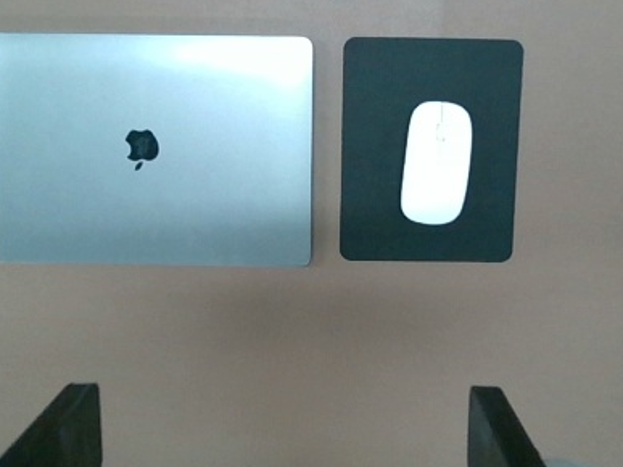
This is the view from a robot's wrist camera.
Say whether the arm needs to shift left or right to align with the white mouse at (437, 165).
right

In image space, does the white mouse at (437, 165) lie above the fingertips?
Yes.

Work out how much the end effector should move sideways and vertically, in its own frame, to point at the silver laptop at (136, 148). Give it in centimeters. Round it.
The alignment correction needed for the silver laptop at (136, 148) in the gripper's own frame is 16 cm to the left and 4 cm up.

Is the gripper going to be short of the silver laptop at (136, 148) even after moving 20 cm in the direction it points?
yes

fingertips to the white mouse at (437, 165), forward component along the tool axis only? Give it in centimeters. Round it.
Approx. 42 cm.

